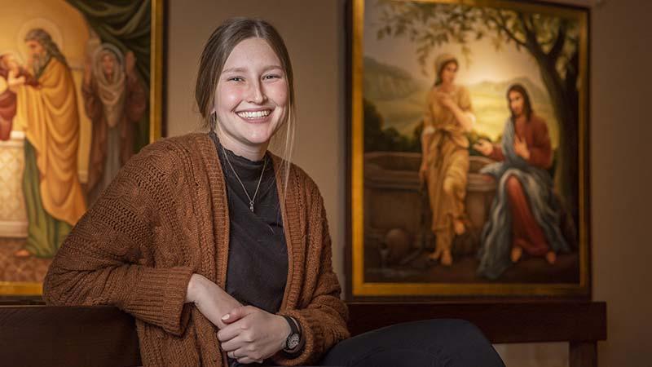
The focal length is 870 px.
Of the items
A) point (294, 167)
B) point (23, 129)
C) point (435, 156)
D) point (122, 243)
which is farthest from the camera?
point (435, 156)

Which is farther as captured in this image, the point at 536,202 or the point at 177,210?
the point at 536,202

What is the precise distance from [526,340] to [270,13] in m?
2.60

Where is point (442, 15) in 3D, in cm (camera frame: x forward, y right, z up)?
(552, 73, 106)

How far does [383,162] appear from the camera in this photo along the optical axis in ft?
17.3

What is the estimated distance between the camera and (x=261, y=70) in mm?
2336

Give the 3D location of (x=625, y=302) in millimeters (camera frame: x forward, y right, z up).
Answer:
(6043, 2073, -826)

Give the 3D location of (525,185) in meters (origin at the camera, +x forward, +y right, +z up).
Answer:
(5.68, 1.30, -0.01)

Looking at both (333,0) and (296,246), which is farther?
(333,0)

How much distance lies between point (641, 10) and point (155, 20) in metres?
3.47

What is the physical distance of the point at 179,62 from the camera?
493 centimetres

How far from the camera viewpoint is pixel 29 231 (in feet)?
15.0

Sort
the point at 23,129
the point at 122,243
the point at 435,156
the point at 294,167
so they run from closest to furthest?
the point at 122,243, the point at 294,167, the point at 23,129, the point at 435,156

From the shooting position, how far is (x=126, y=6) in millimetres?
4809

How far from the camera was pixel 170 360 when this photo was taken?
6.96 feet

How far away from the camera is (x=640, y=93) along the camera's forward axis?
20.2 feet

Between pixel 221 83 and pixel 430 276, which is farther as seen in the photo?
pixel 430 276

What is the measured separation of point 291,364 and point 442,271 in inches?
129

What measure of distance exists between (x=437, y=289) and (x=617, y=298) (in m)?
1.48

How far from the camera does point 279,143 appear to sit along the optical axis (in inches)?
103

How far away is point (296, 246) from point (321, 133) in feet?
9.38

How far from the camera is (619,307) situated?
6.02 meters

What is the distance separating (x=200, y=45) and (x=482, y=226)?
6.84 feet
